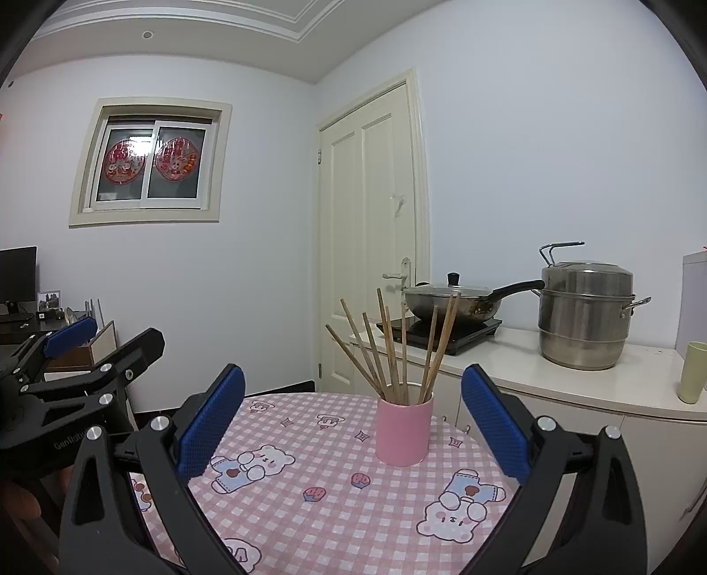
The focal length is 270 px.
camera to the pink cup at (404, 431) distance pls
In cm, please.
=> 32.7 cm.
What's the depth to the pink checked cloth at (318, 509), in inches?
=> 9.8 in.
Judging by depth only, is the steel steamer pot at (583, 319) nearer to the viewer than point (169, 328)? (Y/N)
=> Y.
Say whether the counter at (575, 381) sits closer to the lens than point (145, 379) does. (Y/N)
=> Y.
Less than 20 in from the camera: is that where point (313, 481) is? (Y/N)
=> Y.
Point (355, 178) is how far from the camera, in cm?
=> 153.5 cm.
